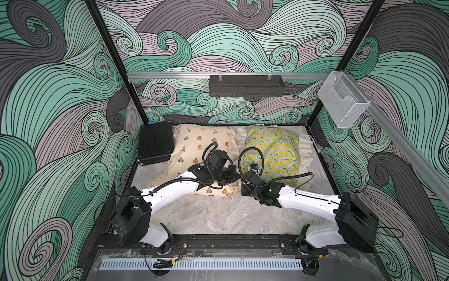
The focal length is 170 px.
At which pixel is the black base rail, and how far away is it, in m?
(180, 245), 0.740 m
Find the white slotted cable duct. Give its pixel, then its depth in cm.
(292, 263), 70.9 cm
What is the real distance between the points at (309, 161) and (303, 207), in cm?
55.1
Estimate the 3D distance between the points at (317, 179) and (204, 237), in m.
0.69
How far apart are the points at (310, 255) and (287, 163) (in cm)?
42.6
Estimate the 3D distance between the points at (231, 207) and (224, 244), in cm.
16.6
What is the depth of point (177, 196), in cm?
52.6
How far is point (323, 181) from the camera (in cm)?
95.6
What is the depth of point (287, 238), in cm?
76.2
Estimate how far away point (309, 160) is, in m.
1.01
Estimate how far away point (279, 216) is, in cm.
83.4
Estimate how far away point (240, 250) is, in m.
0.74
